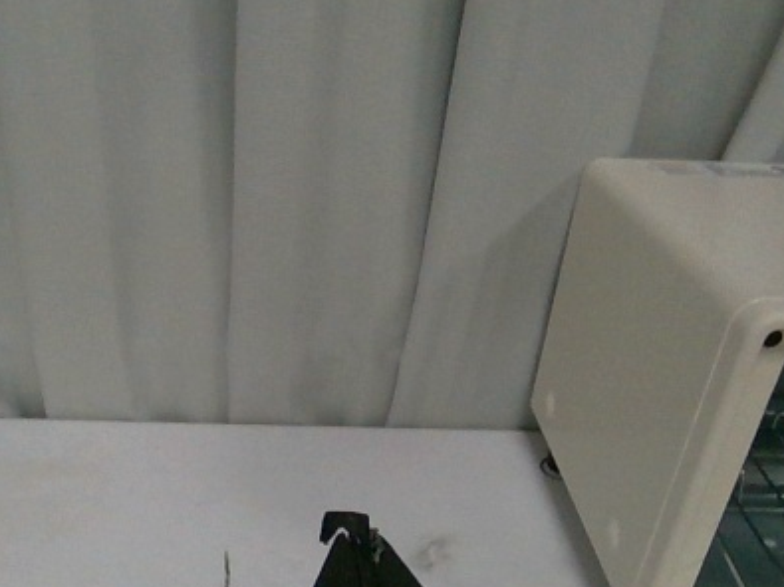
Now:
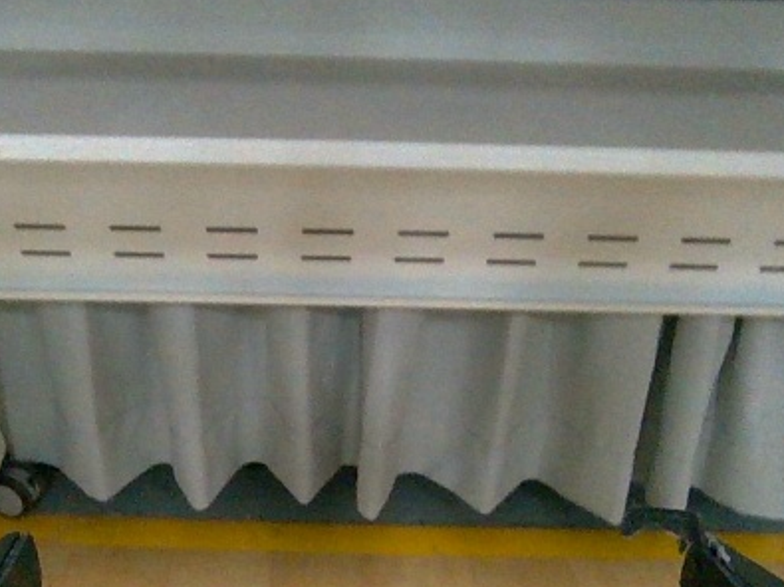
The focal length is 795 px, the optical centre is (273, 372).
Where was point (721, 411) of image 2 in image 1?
hidden
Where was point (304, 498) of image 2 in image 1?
hidden
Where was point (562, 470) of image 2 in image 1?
hidden
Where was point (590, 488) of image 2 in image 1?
hidden
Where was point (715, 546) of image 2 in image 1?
on the gripper
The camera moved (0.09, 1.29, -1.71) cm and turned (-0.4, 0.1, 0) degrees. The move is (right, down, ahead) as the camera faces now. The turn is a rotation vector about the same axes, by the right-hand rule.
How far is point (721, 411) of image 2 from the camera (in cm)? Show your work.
Same point in image 1: hidden, so can't triangulate
Depth: about 86.2 cm
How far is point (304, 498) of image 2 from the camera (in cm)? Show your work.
Same point in image 1: hidden, so can't triangulate
Depth: about 91.3 cm
